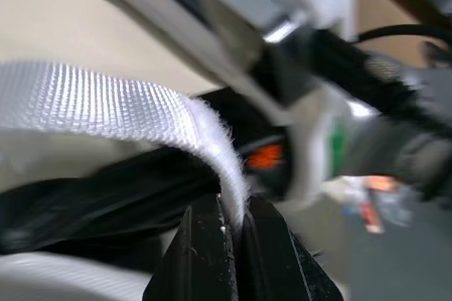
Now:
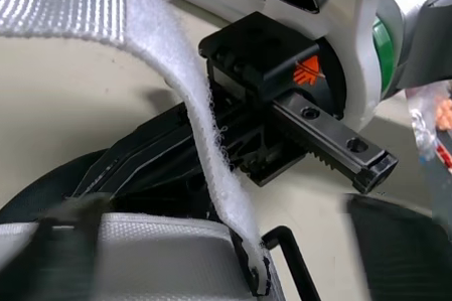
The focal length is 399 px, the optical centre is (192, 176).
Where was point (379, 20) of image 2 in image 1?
[334, 120]
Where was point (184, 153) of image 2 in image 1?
[141, 206]
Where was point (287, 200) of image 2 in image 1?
hidden
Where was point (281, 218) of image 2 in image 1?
hidden
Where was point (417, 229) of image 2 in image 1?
on the gripper
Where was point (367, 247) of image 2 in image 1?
on the gripper
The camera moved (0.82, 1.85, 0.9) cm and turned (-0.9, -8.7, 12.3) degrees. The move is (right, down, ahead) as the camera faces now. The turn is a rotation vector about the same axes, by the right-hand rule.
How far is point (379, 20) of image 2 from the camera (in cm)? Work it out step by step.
Same point in image 1: (334, 120)
Lens distortion: small
Corrected for the turn = (334, 120) rotated by (0.9, 8.7, -12.3) degrees = (389, 72)
Parallax in y = 72 − 20 = 52 px
Pixels from centre = 72 − 176 = -104 px
Depth = (focal length × move down − pixels from centre × move ahead) ÷ parallax = (399 × 1.85 − (-104) × 0.9) ÷ 52 = (738.15 − (-93.6)) ÷ 52 = 831.75 ÷ 52 = 16.0 cm
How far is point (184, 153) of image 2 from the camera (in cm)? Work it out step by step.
Same point in image 1: (141, 206)
Lens distortion: small
Corrected for the turn = (141, 206) rotated by (0.9, 8.7, -12.3) degrees = (208, 203)
Parallax in y = 203 − 153 = 50 px
Pixels from centre = 203 − 176 = 27 px
Depth = (focal length × move down − pixels from centre × move ahead) ÷ parallax = (399 × 1.85 − 27 × 0.9) ÷ 50 = (738.15 − 24.3) ÷ 50 = 713.85 ÷ 50 = 14.3 cm
